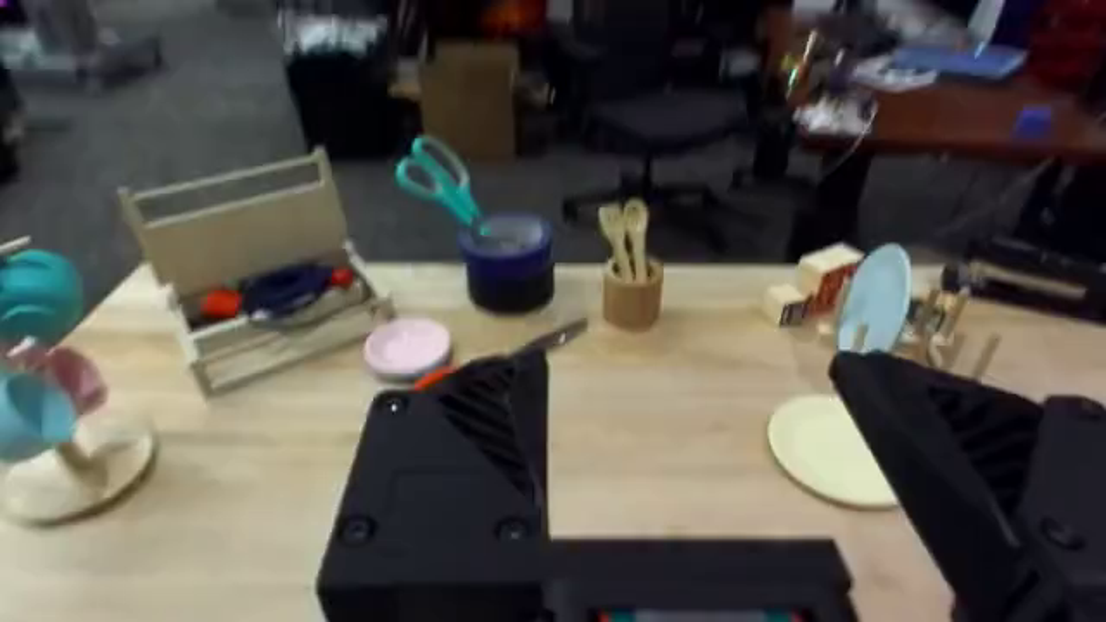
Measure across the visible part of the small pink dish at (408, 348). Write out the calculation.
True size ≈ 8.1 cm
Opposite edges: (363, 349), (450, 349)
Size in the image = 450 - 363 = 87 px
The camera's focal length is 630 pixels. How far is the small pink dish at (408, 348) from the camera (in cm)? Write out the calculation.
Depth = focal length * true size / size in the image = 630 * 8.1 / 87 = 58.7 cm
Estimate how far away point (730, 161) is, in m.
3.116
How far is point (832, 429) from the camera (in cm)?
52.1
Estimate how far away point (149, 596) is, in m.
0.411
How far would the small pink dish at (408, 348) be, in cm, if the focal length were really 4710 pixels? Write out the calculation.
Depth = focal length * true size / size in the image = 4710 * 8.1 / 87 = 438.5 cm
